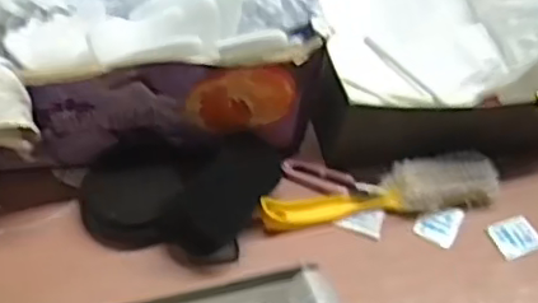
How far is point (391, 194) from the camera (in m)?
0.677
